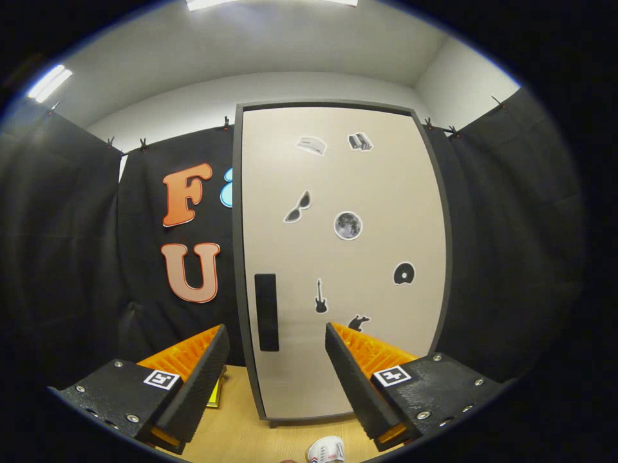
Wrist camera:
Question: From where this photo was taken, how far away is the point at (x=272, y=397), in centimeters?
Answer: 28.3 centimeters

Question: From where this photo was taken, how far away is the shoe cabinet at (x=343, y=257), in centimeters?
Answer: 31.2 centimeters

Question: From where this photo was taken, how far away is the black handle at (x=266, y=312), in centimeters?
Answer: 29.7 centimeters

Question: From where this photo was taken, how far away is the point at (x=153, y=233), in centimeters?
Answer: 82.2 centimeters

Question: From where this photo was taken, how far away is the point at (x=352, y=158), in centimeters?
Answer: 32.6 centimeters

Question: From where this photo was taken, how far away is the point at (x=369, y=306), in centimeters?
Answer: 30.7 centimeters

